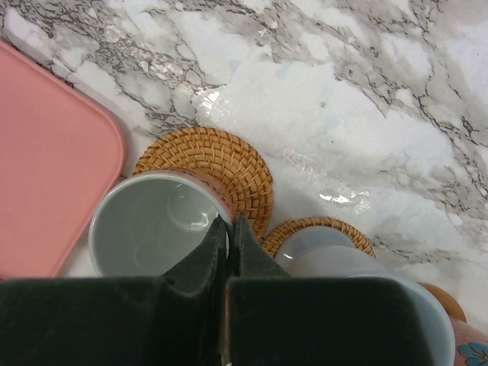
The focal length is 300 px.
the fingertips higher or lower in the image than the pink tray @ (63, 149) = lower
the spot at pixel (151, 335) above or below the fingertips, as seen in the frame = below
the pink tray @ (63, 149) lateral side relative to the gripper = left
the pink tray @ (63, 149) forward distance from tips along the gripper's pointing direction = 8 centimeters
